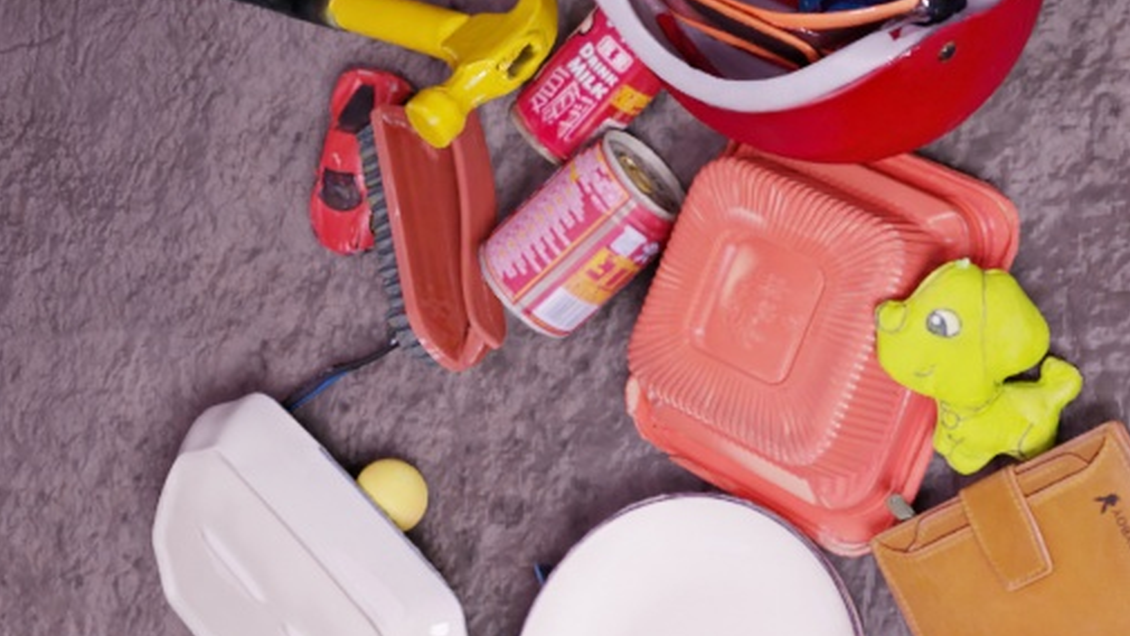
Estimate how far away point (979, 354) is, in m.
0.89
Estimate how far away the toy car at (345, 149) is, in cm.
115.9
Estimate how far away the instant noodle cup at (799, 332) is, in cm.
96.4
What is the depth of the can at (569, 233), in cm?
104.2
